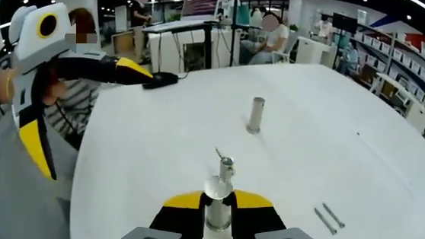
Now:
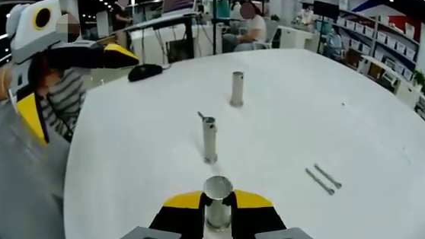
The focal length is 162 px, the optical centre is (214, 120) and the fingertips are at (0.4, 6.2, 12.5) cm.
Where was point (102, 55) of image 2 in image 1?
[113, 71]
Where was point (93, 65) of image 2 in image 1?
[103, 79]
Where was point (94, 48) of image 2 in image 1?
[105, 62]
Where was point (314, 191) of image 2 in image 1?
[320, 228]
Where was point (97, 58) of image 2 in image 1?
[109, 73]
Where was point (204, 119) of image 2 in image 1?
[222, 159]
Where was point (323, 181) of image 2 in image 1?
[329, 221]
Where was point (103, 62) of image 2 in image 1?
[115, 77]
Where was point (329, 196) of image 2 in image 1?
[332, 236]
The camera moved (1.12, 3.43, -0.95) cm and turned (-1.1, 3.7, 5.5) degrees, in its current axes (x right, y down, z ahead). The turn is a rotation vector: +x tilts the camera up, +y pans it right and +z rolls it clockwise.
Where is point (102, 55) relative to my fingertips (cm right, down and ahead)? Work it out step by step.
In image 1: (113, 71)
Lens distortion: too large to triangulate
Depth by eye ≈ 14.3 cm
Right of the camera ≈ -13.0 cm
Down from the camera ≈ -7.5 cm
Offset = (right, down, depth) - fingertips = (-13.0, -7.5, 14.3) - (0.4, 6.2, 12.5) = (-13.4, -13.7, 1.8) cm
Between the fingers? no
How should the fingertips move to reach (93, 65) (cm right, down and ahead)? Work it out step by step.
In image 1: (103, 79)
Lens distortion: too large to triangulate
Depth by eye ≈ 14.6 cm
Right of the camera ≈ -14.6 cm
Down from the camera ≈ -6.6 cm
Offset = (right, down, depth) - fingertips = (-14.6, -6.6, 14.6) - (0.4, 6.2, 12.5) = (-15.0, -12.8, 2.1) cm
Between the fingers? no
